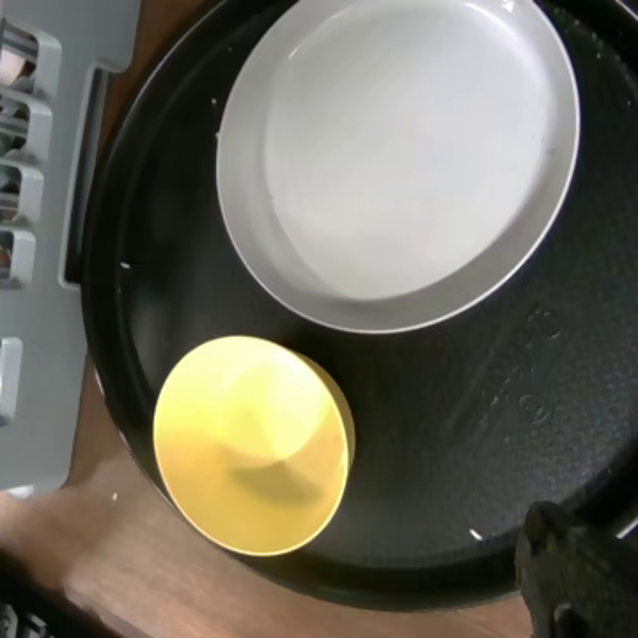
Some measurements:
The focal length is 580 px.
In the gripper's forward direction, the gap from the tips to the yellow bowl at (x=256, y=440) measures 22.3 cm.
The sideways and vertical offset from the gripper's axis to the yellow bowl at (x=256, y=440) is 0.8 cm to the right and 14.8 cm down.
